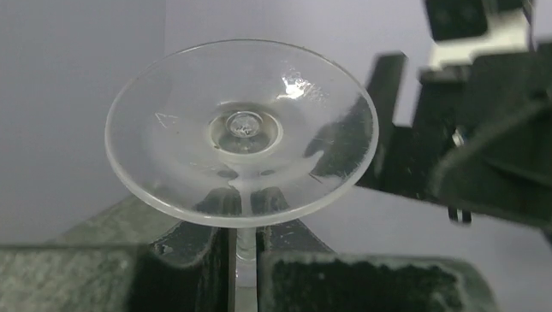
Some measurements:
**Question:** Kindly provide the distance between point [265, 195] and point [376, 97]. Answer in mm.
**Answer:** 177 mm or so.

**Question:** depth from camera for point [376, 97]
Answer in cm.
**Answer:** It's about 24.6 cm away.

